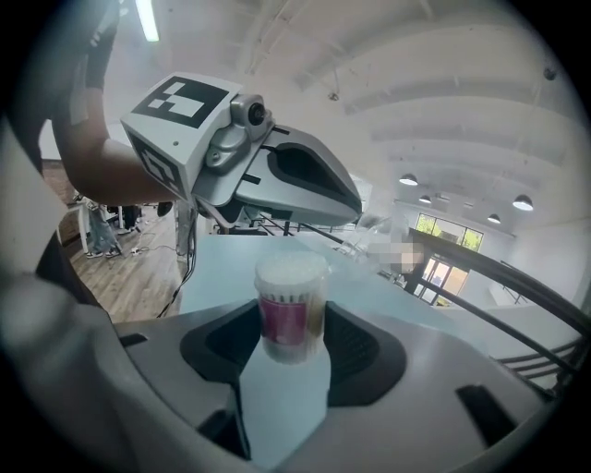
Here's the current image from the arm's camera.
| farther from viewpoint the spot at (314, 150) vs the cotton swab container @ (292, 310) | The spot at (314, 150). |
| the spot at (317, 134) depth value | 343.7 centimeters. |
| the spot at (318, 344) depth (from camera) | 8.7 centimeters. |
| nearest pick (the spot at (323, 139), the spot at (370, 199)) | The spot at (323, 139). |
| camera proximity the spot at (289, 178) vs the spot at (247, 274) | The spot at (289, 178). |
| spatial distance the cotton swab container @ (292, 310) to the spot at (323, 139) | 456.1 centimeters. |
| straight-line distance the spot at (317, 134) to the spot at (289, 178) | 437.2 centimeters. |
